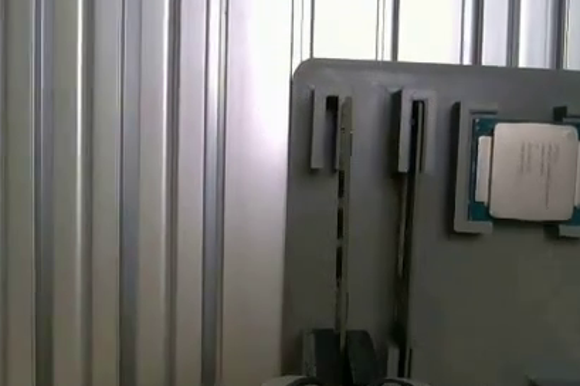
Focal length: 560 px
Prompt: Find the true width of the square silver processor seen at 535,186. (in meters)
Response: 0.039

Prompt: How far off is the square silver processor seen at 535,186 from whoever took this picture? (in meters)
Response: 0.241

